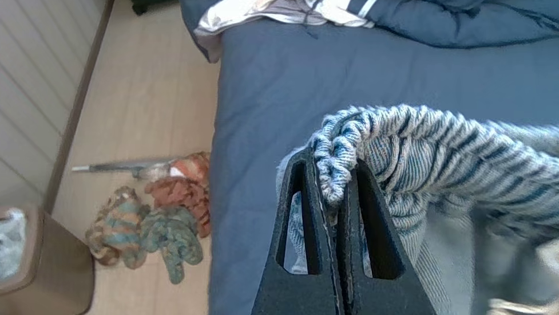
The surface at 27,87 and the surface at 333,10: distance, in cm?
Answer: Best guess: 94.9 cm.
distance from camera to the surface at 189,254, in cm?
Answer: 106.9 cm from the camera.
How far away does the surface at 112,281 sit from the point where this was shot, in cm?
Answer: It's 105.2 cm away.
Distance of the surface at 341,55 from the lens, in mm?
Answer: Close to 733 mm.
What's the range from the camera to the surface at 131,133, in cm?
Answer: Looks like 135.7 cm.
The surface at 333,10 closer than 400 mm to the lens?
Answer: no
